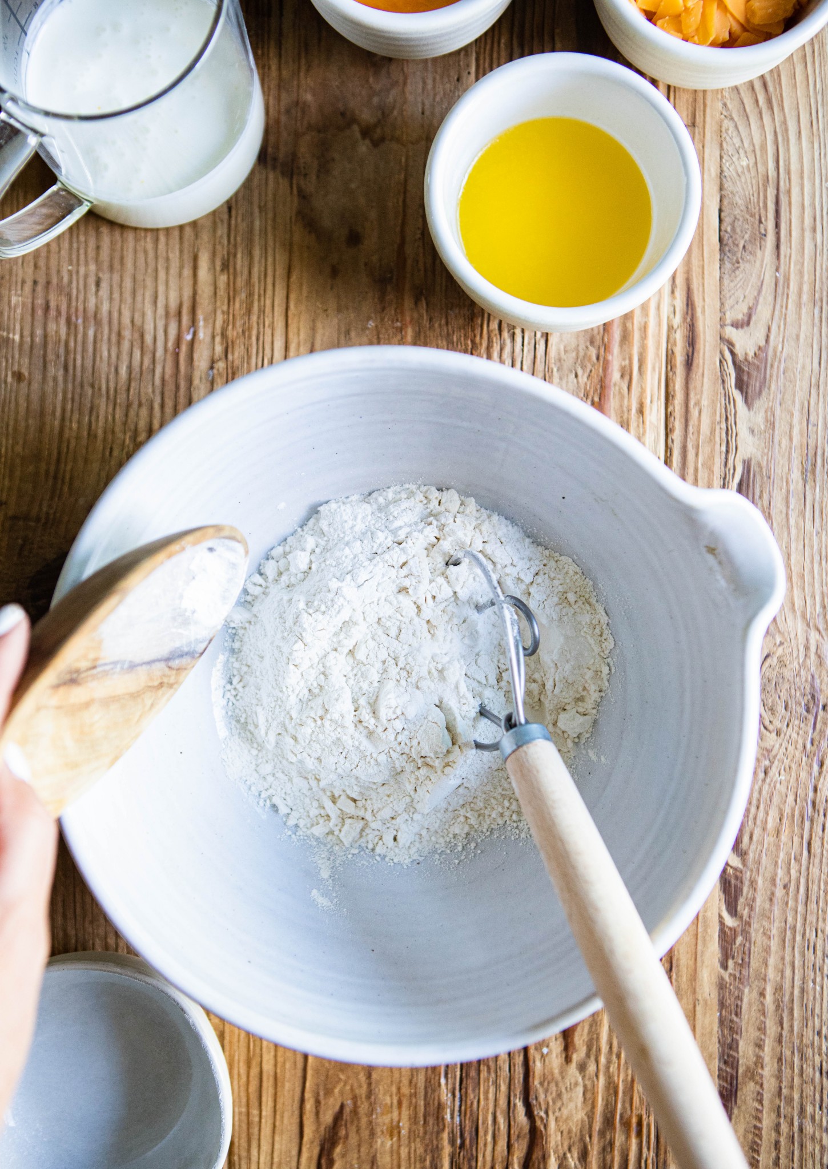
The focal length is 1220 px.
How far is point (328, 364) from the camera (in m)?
0.45
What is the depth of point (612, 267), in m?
0.50
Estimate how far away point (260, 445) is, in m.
0.47
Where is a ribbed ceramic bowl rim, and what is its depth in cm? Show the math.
Pixel: (529, 392)
Endpoints: (418, 351), (429, 1064)
Apparent size = sqrt((429 - 418)**2 + (1064 - 351)**2) = 713 px
Real size ~ 25.7 cm
Depth = focal length * real size / apparent size = 1220 * 25.7 / 713 = 44.0 cm
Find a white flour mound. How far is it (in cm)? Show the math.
Pixel: (400, 671)
Endpoints: (246, 783), (558, 555)
Apparent size = sqrt((558 - 246)**2 + (783 - 555)**2) = 386 px
Real size ~ 15.6 cm
Depth = focal length * real size / apparent size = 1220 * 15.6 / 386 = 49.3 cm
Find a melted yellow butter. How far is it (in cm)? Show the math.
Pixel: (555, 212)
Endpoints: (467, 177), (644, 249)
Apparent size = sqrt((644 - 467)**2 + (249 - 177)**2) = 191 px
Real size ~ 7.9 cm
Depth = focal length * real size / apparent size = 1220 * 7.9 / 191 = 50.5 cm
